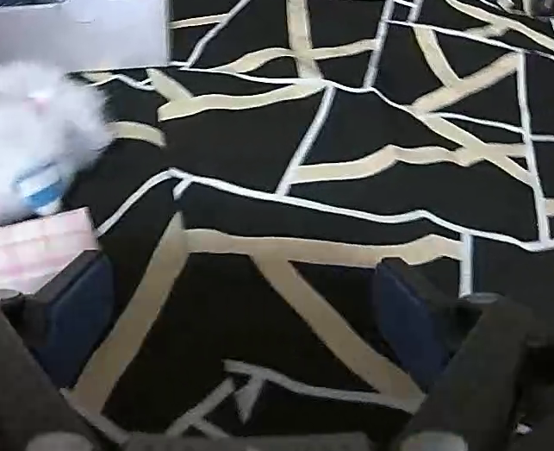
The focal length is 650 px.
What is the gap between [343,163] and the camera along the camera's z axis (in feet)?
0.753

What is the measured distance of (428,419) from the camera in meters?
0.073

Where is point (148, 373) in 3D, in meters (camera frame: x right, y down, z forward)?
(-0.031, 0.038, 0.156)

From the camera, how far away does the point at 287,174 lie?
223mm

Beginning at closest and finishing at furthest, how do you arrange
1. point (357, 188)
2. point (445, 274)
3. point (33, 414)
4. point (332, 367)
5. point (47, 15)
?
1. point (33, 414)
2. point (332, 367)
3. point (445, 274)
4. point (357, 188)
5. point (47, 15)

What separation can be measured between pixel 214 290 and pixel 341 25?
19.5cm

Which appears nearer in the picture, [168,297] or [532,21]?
[168,297]

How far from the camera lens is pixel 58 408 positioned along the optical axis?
0.073 metres

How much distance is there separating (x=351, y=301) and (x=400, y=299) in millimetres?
44

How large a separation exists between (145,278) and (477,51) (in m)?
0.217

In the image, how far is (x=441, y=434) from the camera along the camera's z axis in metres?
0.070

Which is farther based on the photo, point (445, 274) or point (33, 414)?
point (445, 274)

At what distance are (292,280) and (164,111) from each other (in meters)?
0.103

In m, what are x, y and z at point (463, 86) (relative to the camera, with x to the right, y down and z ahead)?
(0.086, -0.061, 0.280)

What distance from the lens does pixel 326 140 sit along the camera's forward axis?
0.240 metres

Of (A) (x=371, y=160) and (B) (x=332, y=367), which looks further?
(A) (x=371, y=160)

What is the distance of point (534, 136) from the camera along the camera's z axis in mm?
247

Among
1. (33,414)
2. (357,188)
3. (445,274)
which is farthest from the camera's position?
(357,188)

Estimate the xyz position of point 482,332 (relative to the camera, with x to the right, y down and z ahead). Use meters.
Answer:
(0.031, 0.017, 0.095)

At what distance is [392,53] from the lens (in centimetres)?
30.1

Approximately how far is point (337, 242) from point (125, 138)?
9.2 cm

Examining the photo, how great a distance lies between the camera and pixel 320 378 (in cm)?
15.7

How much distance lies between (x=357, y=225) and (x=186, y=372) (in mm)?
75
